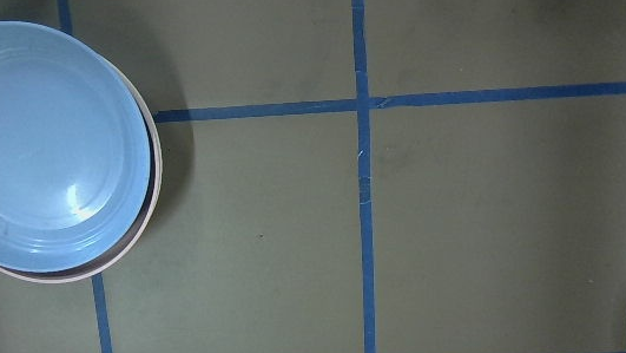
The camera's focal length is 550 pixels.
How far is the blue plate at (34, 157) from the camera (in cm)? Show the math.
Actual size ≈ 19.7 cm
Opposite edges: (33, 24), (33, 270)
Apparent size = 270 − 24 = 246 px
Distance from the camera = focal length × actual size ÷ apparent size = 550 × 19.7 ÷ 246 = 44.0 cm
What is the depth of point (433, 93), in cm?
45.6
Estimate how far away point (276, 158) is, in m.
0.472
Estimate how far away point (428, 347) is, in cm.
50.0
